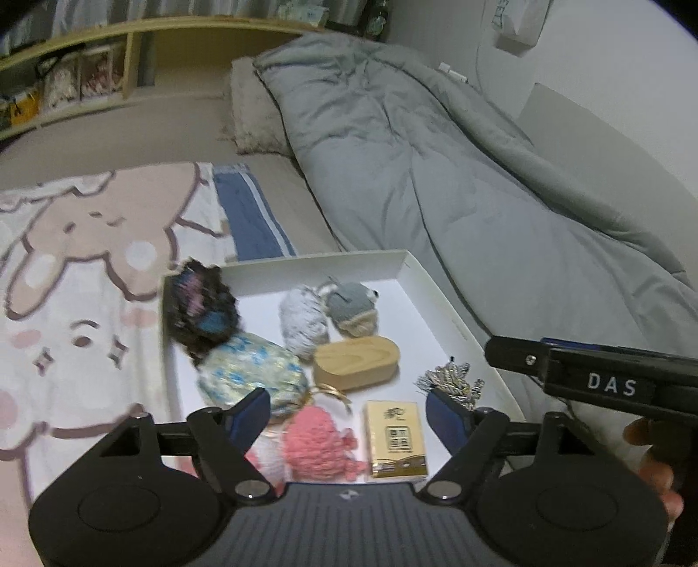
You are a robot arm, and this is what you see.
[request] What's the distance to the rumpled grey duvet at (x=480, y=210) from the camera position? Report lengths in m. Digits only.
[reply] 0.414
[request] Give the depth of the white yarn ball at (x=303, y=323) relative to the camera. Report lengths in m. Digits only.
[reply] 0.315
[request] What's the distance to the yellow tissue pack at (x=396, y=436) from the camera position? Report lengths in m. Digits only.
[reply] 0.273
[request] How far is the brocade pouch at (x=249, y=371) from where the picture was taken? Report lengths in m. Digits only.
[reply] 0.274
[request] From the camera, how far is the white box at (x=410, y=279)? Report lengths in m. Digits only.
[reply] 0.435
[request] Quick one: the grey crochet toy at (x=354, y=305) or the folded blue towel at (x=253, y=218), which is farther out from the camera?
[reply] folded blue towel
